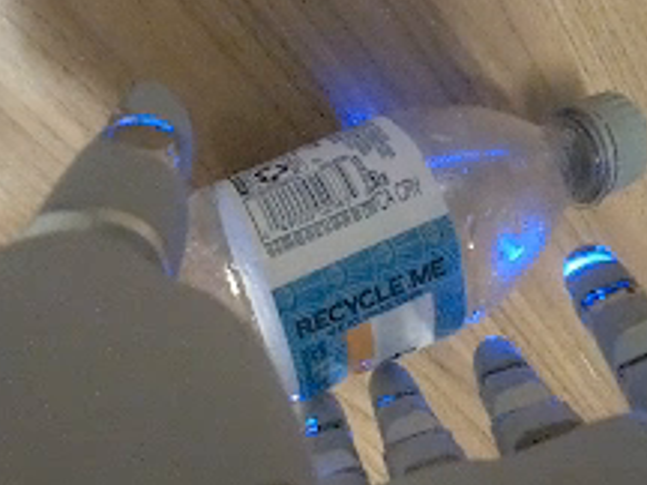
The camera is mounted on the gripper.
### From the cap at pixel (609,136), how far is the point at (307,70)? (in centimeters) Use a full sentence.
Between the cap at pixel (609,136) and the point at (307,70), the distance is 9.0 centimeters.

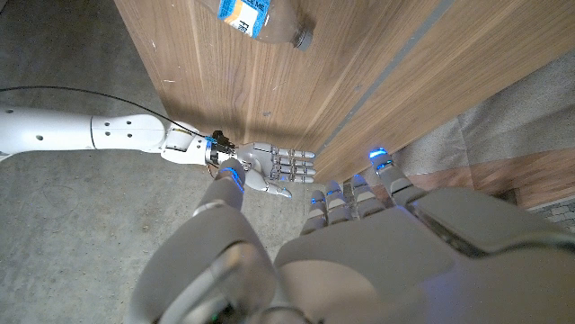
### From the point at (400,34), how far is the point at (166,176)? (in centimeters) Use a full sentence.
Between the point at (400,34) and the point at (166,176), the distance is 92.6 centimeters.

